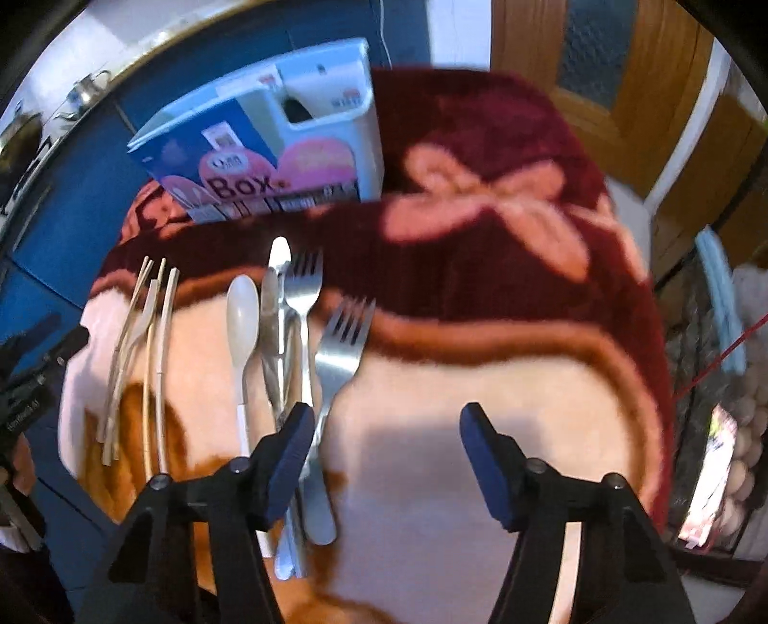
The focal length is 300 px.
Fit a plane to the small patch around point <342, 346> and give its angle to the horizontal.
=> 2°
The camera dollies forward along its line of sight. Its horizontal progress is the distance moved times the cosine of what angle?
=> 64°
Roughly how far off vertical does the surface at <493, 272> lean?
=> 90°
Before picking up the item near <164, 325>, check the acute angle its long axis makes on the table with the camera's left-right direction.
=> 82°
